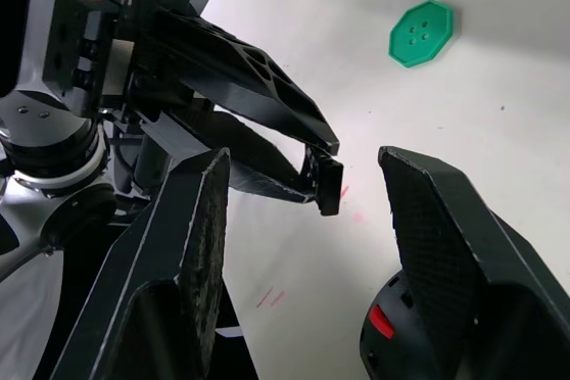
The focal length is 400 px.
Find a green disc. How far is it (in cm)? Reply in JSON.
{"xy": [421, 32], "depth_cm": 26.2}
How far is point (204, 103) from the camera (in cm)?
15.4
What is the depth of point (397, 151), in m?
0.099
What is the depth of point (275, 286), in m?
0.298
